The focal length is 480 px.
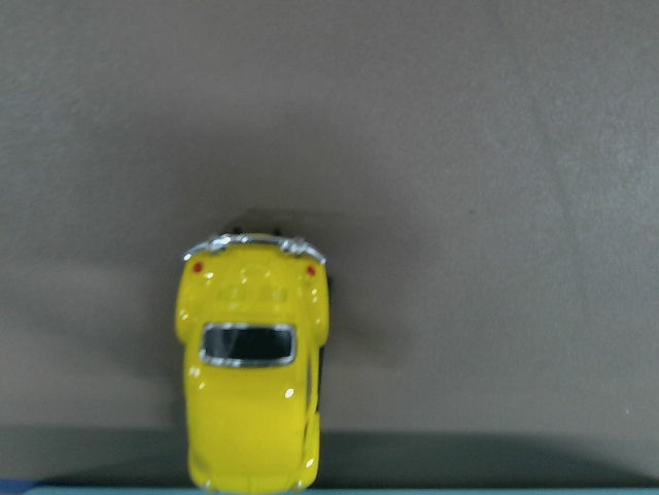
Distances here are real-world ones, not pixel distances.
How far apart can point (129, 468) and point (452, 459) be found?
142 millimetres

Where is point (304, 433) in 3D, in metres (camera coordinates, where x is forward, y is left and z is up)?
(0.137, 0.007, -0.054)

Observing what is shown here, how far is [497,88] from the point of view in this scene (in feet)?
0.44

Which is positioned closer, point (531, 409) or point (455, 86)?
point (455, 86)

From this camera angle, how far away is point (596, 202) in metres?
0.15

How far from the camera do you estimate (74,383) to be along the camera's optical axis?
0.599ft

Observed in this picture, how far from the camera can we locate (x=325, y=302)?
14.4 cm

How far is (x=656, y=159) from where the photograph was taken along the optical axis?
0.14 m

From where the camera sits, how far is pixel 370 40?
0.13 metres

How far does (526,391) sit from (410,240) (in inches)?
3.42

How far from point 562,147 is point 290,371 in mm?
103

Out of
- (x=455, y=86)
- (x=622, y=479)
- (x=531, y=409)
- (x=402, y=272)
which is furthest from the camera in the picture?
(x=622, y=479)

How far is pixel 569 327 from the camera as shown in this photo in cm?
17.5

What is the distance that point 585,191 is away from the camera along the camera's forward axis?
0.15m

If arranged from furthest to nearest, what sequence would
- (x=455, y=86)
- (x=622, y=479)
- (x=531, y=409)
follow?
(x=622, y=479) > (x=531, y=409) > (x=455, y=86)

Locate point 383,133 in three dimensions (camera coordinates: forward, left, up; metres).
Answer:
(0.138, -0.016, 0.033)

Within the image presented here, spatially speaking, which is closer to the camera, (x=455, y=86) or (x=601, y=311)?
(x=455, y=86)

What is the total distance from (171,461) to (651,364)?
0.20 metres

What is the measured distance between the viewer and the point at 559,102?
0.443 ft

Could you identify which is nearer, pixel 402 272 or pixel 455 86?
pixel 455 86

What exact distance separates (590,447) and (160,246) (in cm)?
19.8

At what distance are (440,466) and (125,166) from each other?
7.02 inches

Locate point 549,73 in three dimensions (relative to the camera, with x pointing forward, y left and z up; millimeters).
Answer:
(131, -61, 48)
